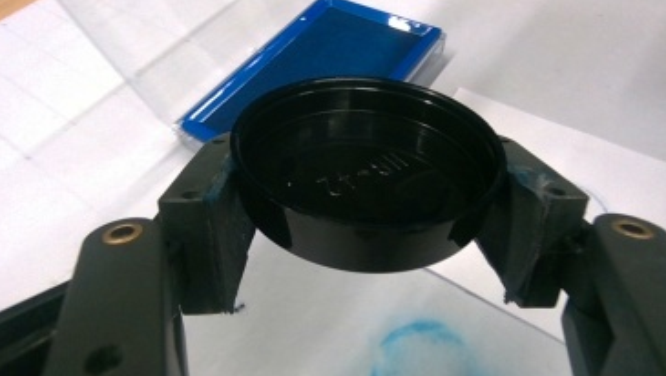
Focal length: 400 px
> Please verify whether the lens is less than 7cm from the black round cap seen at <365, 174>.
no
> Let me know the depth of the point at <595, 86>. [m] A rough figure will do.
Estimated at 0.21m.
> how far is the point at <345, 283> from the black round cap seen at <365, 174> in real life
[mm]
roughly 79mm
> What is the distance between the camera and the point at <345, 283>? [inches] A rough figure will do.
The camera is 7in from the point at <345, 283>.
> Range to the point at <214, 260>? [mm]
About 77mm.
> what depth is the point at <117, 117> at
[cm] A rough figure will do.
Somewhere near 24cm.
